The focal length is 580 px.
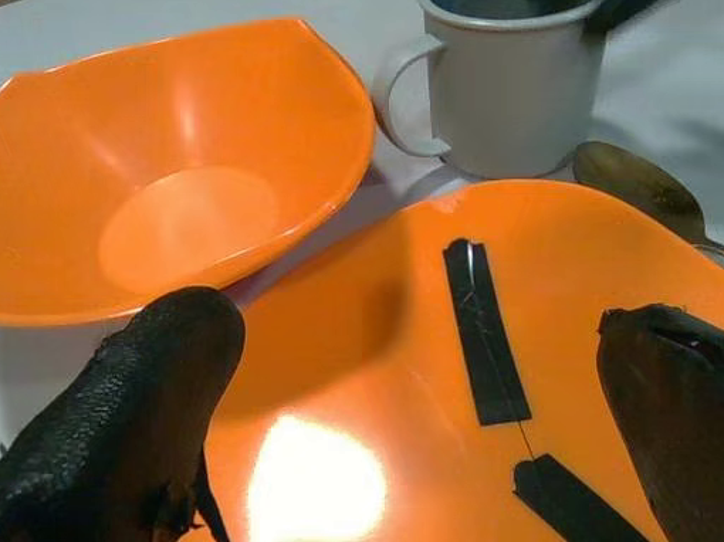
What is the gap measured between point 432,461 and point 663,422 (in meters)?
0.115

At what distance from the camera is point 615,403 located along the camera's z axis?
9.4cm

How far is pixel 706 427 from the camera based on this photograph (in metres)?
0.071

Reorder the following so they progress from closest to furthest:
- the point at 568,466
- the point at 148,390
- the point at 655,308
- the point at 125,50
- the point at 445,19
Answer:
the point at 148,390
the point at 655,308
the point at 568,466
the point at 445,19
the point at 125,50

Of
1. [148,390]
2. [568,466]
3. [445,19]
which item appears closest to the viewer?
[148,390]

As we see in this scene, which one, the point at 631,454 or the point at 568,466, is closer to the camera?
the point at 631,454

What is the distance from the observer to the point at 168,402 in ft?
0.231

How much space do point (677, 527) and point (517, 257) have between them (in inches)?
6.16

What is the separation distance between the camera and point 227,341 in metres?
0.092

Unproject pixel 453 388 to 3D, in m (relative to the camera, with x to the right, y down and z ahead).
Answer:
(0.032, 0.041, 0.201)

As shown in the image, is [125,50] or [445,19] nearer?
[445,19]

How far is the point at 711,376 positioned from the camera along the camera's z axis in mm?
70

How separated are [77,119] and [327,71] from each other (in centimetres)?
13.1

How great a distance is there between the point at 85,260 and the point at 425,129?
18.0cm

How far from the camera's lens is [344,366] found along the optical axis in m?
0.211

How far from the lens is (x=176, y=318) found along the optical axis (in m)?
0.079

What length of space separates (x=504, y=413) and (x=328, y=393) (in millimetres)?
61

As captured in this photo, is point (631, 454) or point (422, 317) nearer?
point (631, 454)

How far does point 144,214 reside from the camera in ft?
0.961

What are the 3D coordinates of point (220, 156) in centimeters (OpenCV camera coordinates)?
(-7.5, -6.1, 30.8)

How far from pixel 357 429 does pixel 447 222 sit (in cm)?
9.4

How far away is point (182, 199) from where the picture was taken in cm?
29.6

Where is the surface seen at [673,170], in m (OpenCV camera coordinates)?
(0.143, -0.046, 0.263)
